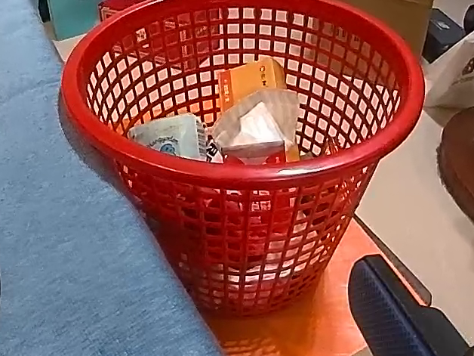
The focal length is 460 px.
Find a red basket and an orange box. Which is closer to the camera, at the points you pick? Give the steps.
Red basket: pixel (247, 238), depth ≈ 22.8 cm
Orange box: pixel (263, 74), depth ≈ 33.5 cm
Comparison: 22.8 < 33.5
Closer: red basket
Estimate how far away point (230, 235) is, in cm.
22.6
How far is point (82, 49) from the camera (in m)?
0.280
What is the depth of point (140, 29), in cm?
32.2
